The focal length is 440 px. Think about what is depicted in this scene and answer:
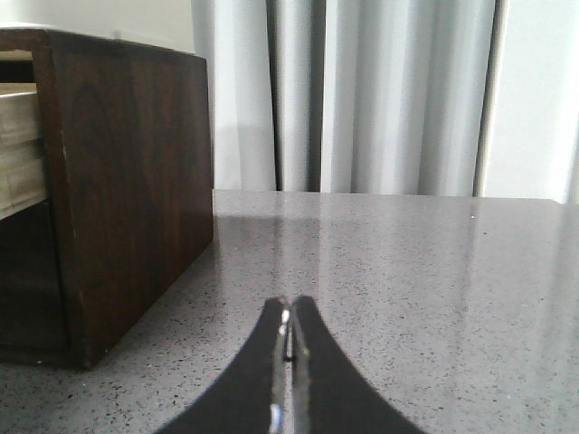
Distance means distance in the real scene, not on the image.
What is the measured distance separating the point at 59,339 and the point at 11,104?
0.15m

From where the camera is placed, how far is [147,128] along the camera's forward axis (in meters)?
0.34

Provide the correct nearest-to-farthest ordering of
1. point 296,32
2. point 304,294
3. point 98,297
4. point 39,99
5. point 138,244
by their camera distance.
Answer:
1. point 39,99
2. point 98,297
3. point 138,244
4. point 304,294
5. point 296,32

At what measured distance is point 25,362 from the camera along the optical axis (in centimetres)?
29.3

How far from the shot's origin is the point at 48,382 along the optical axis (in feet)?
0.91

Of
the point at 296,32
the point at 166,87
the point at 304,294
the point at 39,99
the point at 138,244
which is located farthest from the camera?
the point at 296,32

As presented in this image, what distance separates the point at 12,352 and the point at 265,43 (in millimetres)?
566

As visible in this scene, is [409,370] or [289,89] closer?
[409,370]

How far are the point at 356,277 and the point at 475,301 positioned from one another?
10.7cm

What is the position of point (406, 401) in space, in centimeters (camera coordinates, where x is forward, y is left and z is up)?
(26.3, -6.7, -11.5)

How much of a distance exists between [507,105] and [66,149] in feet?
2.13

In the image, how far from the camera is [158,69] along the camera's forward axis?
0.35 meters

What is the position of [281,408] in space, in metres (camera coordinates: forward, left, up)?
(0.088, 0.002, -0.040)

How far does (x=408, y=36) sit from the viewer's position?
673 millimetres

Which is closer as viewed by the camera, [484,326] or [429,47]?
[484,326]

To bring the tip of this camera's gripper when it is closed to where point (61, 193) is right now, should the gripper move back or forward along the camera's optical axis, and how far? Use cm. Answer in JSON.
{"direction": "forward", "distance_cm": 13.8}

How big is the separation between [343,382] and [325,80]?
67.5cm

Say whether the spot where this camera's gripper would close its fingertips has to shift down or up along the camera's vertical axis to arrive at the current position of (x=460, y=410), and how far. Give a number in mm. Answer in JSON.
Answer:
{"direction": "down", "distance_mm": 85}

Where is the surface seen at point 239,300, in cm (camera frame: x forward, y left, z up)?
(38.3, 4.6, -8.1)

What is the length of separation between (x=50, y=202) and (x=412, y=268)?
334 mm

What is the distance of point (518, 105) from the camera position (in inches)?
27.02

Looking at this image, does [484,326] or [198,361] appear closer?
[198,361]

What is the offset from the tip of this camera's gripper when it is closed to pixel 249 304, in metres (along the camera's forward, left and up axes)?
(0.260, 0.038, -0.051)

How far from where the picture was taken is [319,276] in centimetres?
43.4

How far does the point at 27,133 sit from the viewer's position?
240 millimetres

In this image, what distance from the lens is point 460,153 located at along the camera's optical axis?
725 mm

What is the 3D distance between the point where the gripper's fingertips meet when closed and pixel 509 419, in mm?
200
